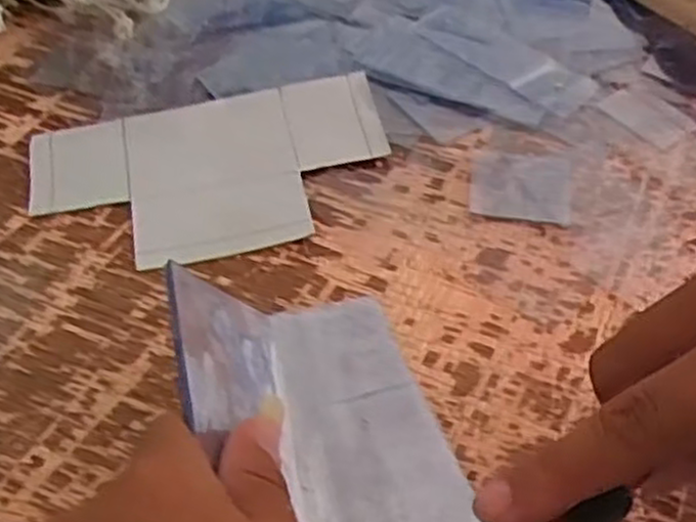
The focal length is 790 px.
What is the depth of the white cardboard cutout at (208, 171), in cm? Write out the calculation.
Opposite edges: (31, 214), (390, 146)
True span ≈ 17.3 cm
Apparent span = √((390 − 31)² + (214 − 146)²) = 365 px
Depth = focal length × true span ÷ apparent span = 790 × 17.3 ÷ 365 = 37.4 cm
